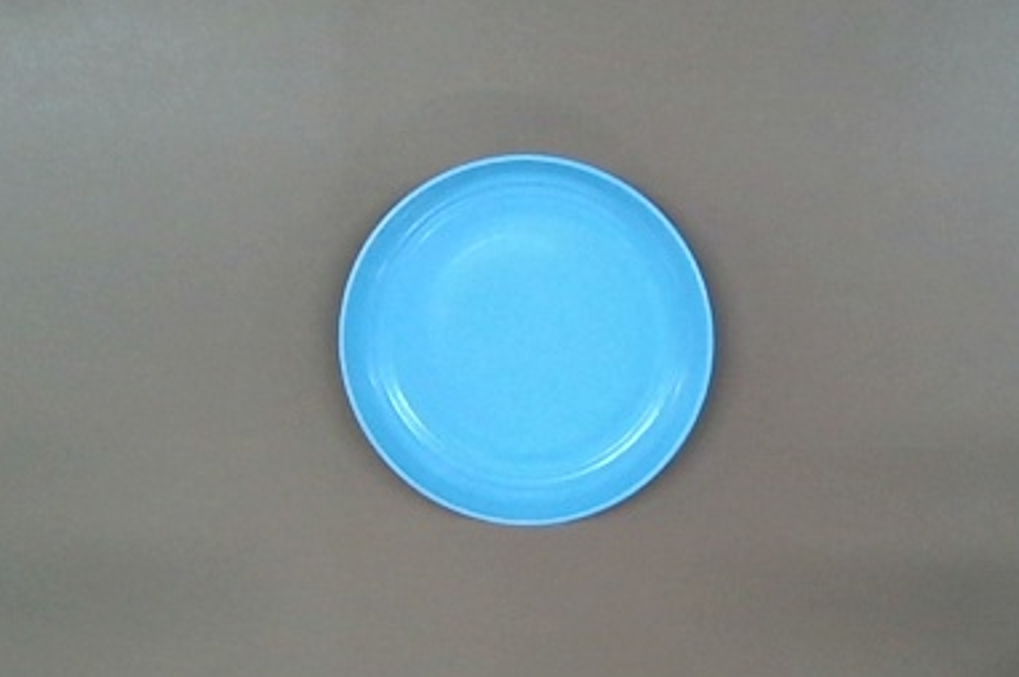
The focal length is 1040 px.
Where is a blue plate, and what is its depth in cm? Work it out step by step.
Position in the image: (529, 326)
Edges: (340, 339), (713, 339)
Span in the image = 713 - 340 = 373 px
Actual span ≈ 20.1 cm
Depth = focal length · actual span / span in the image = 1040 · 20.1 / 373 = 56.0 cm
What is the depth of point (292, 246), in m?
0.567
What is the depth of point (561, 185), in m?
0.549
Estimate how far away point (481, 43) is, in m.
0.549
